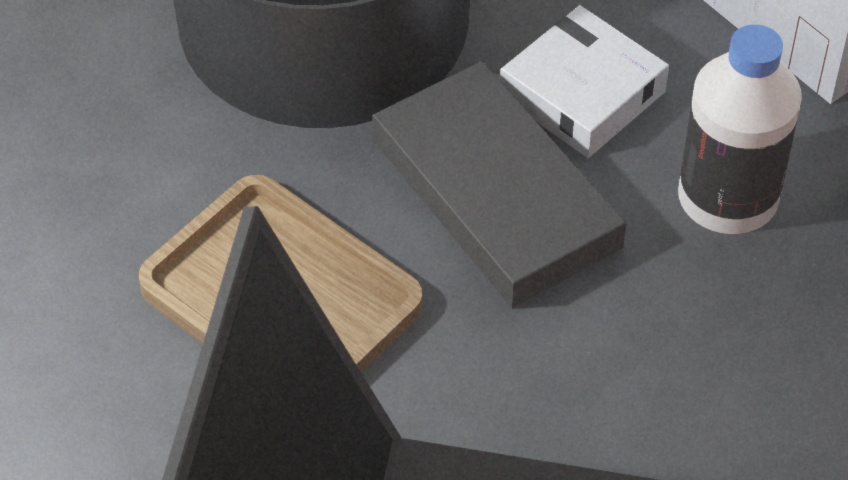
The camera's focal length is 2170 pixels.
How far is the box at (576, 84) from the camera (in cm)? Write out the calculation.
Physical size ~ 8.2 cm
Edge pixels: (536, 120), (630, 39)
Apparent size = sqrt((630 - 536)**2 + (120 - 39)**2) = 124 px
Distance from the camera = focal length * physical size / apparent size = 2170 * 8.2 / 124 = 143.5 cm
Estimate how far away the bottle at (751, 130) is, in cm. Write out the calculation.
Physical size ~ 6.2 cm
Edge pixels: (689, 120), (793, 137)
Apparent size = sqrt((793 - 689)**2 + (137 - 120)**2) = 105 px
Distance from the camera = focal length * physical size / apparent size = 2170 * 6.2 / 105 = 128.1 cm
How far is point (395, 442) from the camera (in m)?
1.231
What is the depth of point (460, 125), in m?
1.357
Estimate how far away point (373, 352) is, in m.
1.276
